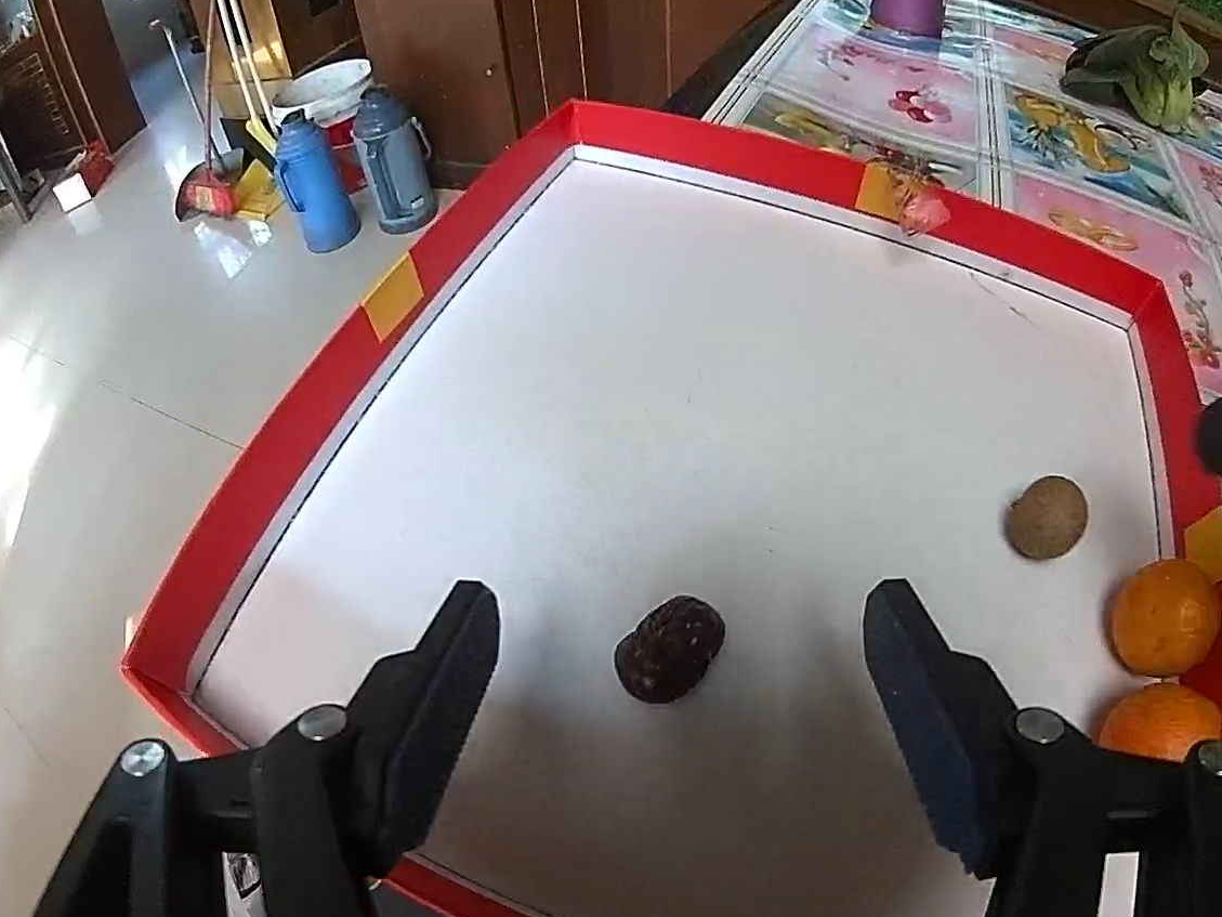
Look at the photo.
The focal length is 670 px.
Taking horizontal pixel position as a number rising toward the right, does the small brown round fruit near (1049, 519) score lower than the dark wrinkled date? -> No
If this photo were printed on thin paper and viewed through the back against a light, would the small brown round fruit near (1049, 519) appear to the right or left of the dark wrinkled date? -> Left
